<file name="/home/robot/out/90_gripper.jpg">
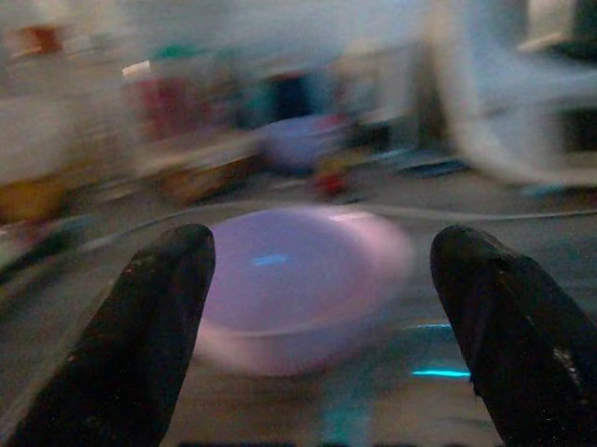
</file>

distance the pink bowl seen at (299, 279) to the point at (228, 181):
25.5 cm
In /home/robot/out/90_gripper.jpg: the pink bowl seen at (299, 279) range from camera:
28.6 cm
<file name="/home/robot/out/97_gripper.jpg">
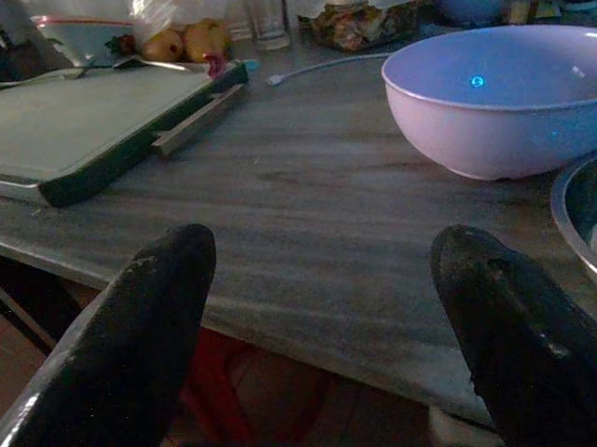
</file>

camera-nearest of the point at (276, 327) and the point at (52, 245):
the point at (276, 327)
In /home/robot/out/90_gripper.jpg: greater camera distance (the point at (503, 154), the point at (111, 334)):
the point at (503, 154)
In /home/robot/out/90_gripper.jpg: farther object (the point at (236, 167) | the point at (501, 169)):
the point at (236, 167)
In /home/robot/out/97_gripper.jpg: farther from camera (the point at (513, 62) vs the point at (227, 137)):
the point at (227, 137)
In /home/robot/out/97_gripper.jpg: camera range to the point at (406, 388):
14.2 cm
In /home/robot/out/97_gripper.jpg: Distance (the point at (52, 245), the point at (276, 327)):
17.1 cm
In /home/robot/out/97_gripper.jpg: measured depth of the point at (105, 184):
29.2 cm
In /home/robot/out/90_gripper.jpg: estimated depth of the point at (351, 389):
21.6 cm
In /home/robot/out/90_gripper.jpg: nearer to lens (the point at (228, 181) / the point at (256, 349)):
the point at (256, 349)
